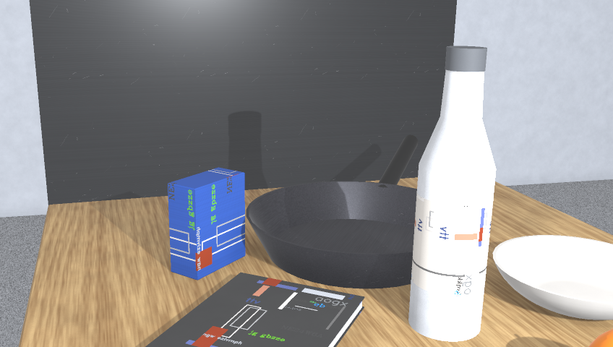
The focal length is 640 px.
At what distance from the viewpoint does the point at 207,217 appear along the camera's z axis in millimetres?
612

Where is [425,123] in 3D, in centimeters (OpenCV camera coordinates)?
(20.8, -8.8, 111.2)

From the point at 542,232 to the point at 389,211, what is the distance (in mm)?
183

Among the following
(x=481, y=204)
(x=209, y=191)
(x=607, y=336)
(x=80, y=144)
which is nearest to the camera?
(x=607, y=336)

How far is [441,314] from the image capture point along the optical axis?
20.02 inches

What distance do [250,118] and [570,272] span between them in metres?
0.550

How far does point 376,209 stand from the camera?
0.784m

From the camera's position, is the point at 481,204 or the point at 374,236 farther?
the point at 374,236

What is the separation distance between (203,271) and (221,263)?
0.089ft

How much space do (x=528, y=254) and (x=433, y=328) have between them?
181 millimetres

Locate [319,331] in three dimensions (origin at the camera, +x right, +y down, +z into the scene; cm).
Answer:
(1.1, 12.5, 50.3)

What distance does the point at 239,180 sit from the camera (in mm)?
646

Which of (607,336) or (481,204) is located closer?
(607,336)

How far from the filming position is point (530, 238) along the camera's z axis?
25.47 inches

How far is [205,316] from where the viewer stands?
1.715 ft

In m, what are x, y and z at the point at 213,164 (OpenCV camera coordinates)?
(-0.148, -0.014, 1.012)

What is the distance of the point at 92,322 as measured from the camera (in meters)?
0.532

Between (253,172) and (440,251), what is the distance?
577 mm

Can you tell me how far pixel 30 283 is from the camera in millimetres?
2347

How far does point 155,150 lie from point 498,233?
0.521 m

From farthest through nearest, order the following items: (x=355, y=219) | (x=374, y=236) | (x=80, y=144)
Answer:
(x=80, y=144) → (x=355, y=219) → (x=374, y=236)

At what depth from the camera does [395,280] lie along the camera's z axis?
0.601 metres

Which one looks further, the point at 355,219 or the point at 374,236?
the point at 355,219
